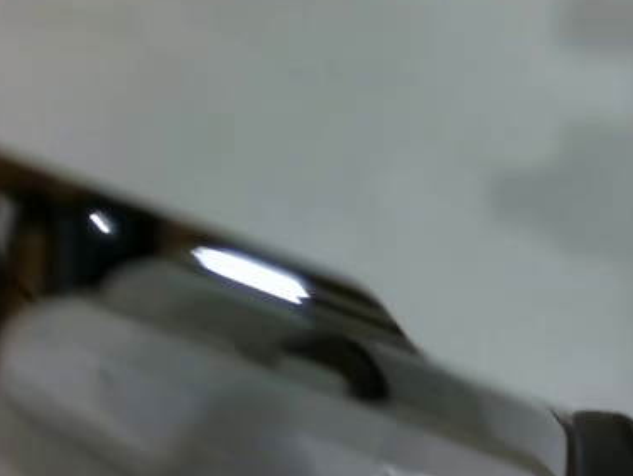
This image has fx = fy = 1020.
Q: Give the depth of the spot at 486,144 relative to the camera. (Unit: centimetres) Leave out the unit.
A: 48.6
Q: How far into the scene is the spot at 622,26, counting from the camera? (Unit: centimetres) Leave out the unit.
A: 46.2
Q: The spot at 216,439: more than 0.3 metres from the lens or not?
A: Yes.
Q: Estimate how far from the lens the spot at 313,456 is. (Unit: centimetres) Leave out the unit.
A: 52.3
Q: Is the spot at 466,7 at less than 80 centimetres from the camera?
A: Yes.
